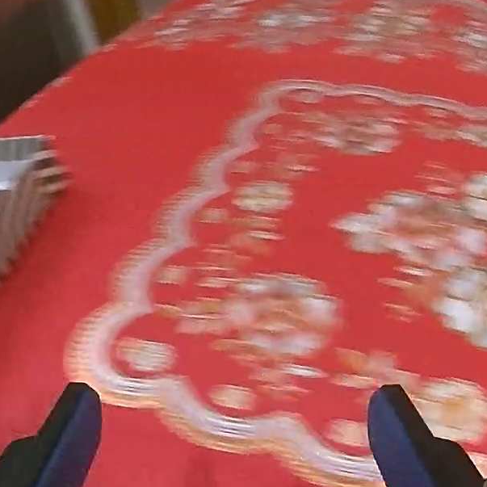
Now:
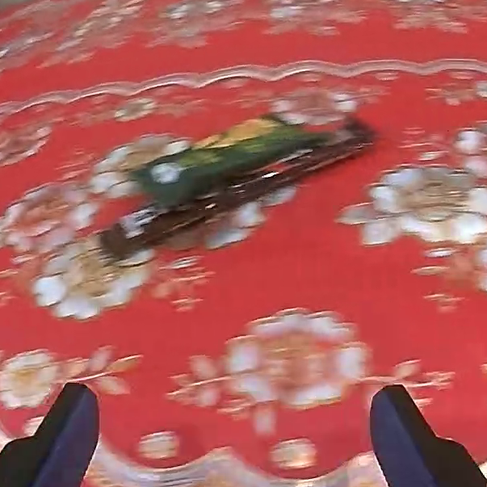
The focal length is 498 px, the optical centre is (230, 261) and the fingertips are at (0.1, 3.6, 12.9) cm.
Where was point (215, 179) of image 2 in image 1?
out of view
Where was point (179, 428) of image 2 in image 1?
out of view
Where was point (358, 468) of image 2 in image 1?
out of view
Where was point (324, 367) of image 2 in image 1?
out of view
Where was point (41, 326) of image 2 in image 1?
[460, 354]
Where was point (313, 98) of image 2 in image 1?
out of view
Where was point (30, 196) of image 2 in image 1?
[400, 201]
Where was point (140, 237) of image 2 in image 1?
out of view
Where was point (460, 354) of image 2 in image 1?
out of view
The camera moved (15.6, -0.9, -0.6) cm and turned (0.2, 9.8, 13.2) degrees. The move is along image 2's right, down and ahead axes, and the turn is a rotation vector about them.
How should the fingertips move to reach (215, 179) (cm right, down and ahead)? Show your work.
Same point in image 1: out of view, so can't triangulate
Depth ≈ 22.8 cm
Right of the camera = (x − centre x) × depth ÷ focal length = (215 − 230) × 22.8 ÷ 498 = -0.7 cm
Down from the camera = (y − centre y) × depth ÷ focal length = (179 − 261) × 22.8 ÷ 498 = -3.8 cm
Offset = (right, down, depth) − fingertips = (-0.7, -3.8, 22.8) − (0.1, 3.6, 12.9) = (-0.8, -7.4, 9.9) cm
Is that point where the fingertips would close? no
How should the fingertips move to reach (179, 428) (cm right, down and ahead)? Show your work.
Same point in image 1: out of view, so can't triangulate
Depth ≈ 17.2 cm
Right of the camera ≈ -1.8 cm
Down from the camera ≈ 6.0 cm
Offset = (right, down, depth) − fingertips = (-1.8, 6.0, 17.2) − (0.1, 3.6, 12.9) = (-1.9, 2.4, 4.3) cm
Is that point where the fingertips would close? no
